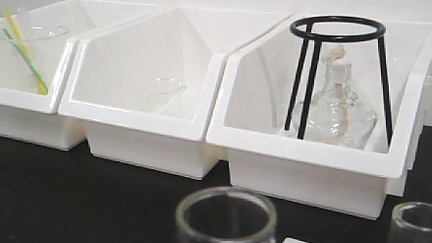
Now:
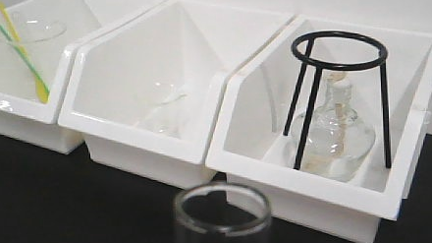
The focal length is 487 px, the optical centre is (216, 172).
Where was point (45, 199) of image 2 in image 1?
[44, 187]
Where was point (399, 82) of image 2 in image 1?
[398, 74]
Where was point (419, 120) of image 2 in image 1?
[420, 81]
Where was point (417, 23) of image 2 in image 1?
[413, 12]
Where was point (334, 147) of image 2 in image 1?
[336, 126]
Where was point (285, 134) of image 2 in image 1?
[286, 128]
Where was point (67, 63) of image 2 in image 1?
[68, 54]
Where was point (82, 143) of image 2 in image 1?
[84, 139]
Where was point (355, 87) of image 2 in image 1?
[355, 72]
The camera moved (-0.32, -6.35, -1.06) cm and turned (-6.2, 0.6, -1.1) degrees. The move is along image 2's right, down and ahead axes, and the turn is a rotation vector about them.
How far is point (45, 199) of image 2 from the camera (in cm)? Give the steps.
Same point in image 1: (44, 187)
Lens distortion: small
Without the rotation = (44, 187) rotated by (6.2, -0.6, 1.1) degrees = (38, 131)
Shift in y = 131 - 199 = -68 px
Pixels from centre = 131 - 172 = -41 px
Depth = (focal length × move down - pixels from centre × move ahead) / shift = (487 × (-6.35) - (-41) × (-1.06)) / (-68) = (-3092.45 - 43.46) / (-68) = -3135.91 / (-68) = 46.1 cm
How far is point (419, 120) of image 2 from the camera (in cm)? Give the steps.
Same point in image 1: (420, 81)
Lens distortion: small
Without the rotation = (420, 81) rotated by (6.2, -0.6, 1.1) degrees = (422, 30)
Shift in y = 30 - 120 = -90 px
Pixels from centre = 30 - 172 = -142 px
Depth = (focal length × move down - pixels from centre × move ahead) / shift = (487 × (-6.35) - (-142) × (-1.06)) / (-90) = (-3092.45 - 150.52) / (-90) = -3242.97 / (-90) = 36.0 cm
